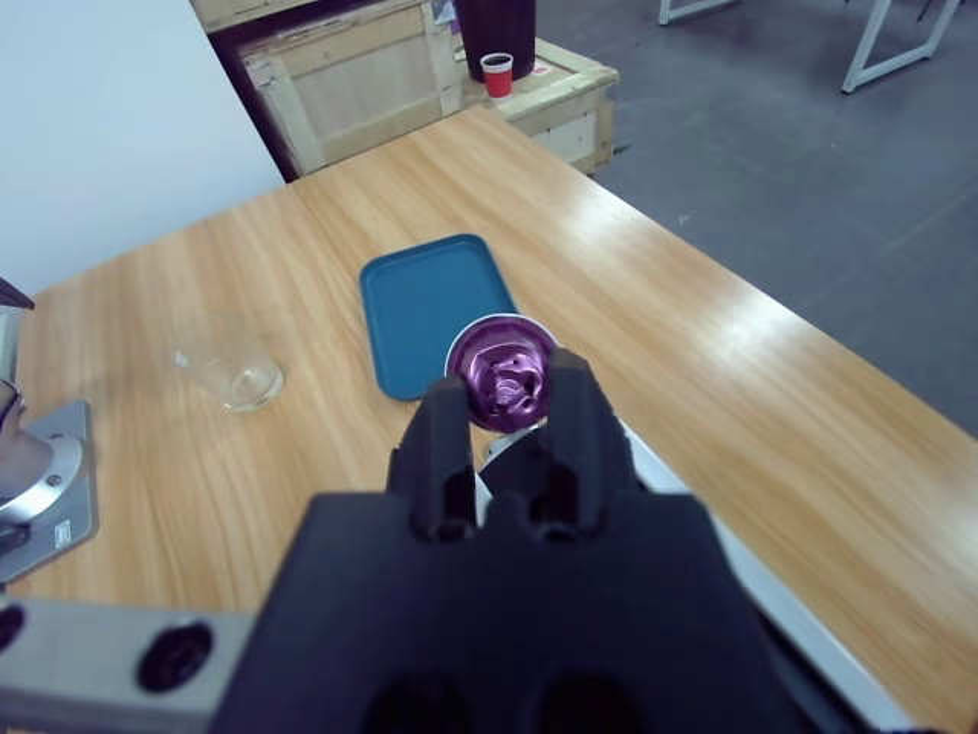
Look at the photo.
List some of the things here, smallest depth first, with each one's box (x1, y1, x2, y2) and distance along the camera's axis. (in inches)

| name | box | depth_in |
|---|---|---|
| clear glass cup | [173, 315, 284, 411] | 17.6 |
| blue tray | [359, 234, 517, 401] | 22.0 |
| wooden crate | [238, 0, 461, 174] | 35.7 |
| red cup | [480, 52, 513, 101] | 46.1 |
| wooden crate | [455, 38, 619, 174] | 48.6 |

